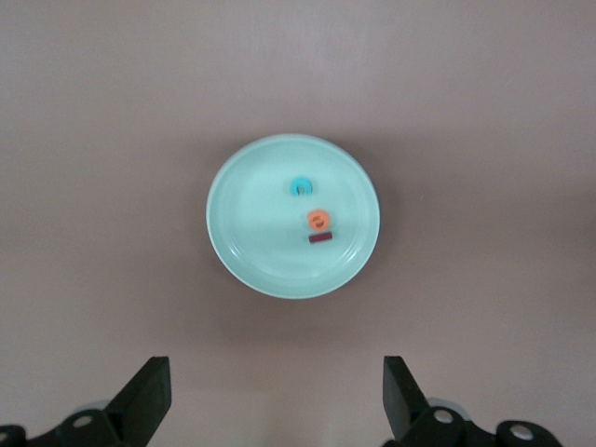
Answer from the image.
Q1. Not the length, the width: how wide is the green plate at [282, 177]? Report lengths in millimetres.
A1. 196 mm

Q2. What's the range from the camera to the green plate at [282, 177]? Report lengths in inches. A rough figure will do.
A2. 16 in

